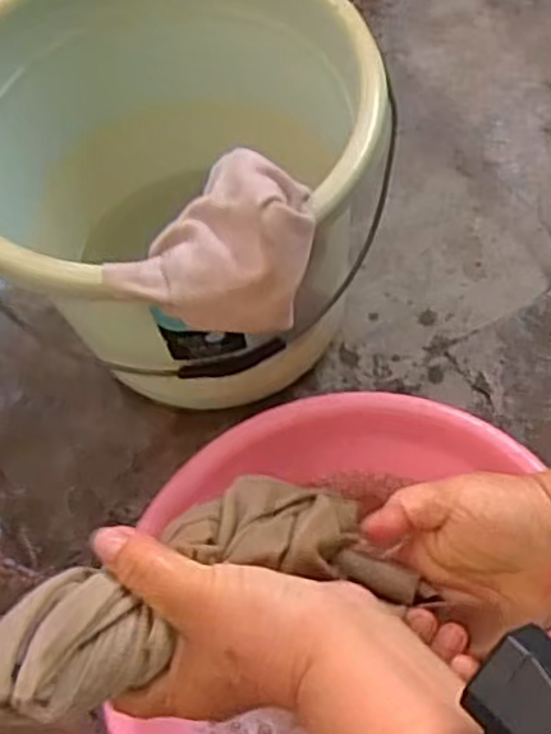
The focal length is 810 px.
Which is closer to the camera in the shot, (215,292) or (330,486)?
(215,292)

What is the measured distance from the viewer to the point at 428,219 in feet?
2.797

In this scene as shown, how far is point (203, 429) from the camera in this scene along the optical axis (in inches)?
29.74

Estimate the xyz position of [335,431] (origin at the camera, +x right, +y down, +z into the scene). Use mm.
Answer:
(47, 50, 622)

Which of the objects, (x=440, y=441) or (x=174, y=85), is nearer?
(x=440, y=441)

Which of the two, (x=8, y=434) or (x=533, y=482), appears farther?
(x=8, y=434)

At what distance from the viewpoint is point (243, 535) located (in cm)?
35.7

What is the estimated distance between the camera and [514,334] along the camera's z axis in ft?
2.435

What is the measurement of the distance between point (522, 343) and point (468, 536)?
40.3cm

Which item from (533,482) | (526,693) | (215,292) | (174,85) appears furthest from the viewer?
(174,85)

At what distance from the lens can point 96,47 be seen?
70.5 centimetres

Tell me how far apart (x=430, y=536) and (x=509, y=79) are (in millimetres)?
722

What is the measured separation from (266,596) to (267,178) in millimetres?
254

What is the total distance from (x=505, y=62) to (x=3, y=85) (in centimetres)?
57.8

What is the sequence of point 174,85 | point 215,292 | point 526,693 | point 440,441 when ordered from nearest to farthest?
point 526,693, point 215,292, point 440,441, point 174,85

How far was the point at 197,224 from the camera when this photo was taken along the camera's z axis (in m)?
0.496

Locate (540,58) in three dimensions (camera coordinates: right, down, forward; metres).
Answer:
(0.317, -0.369, 0.953)

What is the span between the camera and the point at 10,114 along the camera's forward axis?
73.5 centimetres

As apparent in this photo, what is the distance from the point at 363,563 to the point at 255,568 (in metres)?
0.086

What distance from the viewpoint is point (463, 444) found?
1.983 feet

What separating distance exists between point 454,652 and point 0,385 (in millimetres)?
571

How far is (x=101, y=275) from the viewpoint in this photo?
1.646ft

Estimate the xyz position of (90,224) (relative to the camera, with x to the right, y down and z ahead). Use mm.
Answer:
(-182, -141, 841)
